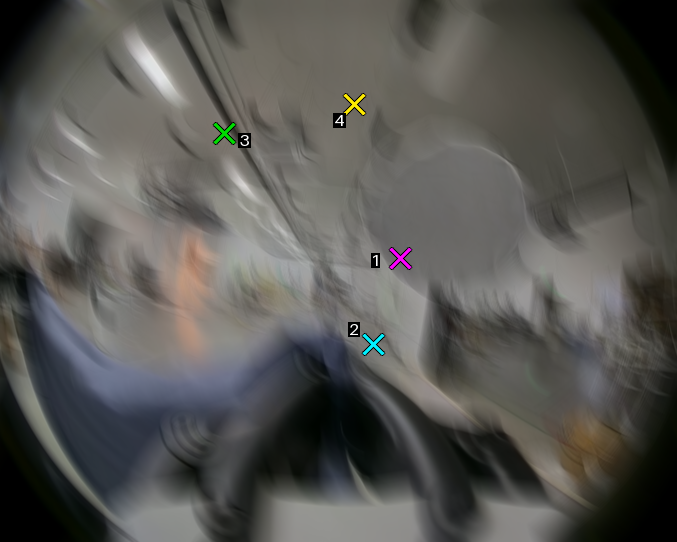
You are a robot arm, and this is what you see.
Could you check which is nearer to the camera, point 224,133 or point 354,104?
point 354,104
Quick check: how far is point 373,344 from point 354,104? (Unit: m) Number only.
5.61
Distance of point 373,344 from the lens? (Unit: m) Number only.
4.39
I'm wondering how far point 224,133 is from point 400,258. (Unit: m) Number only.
6.37
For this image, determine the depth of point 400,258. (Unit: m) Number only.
1.07
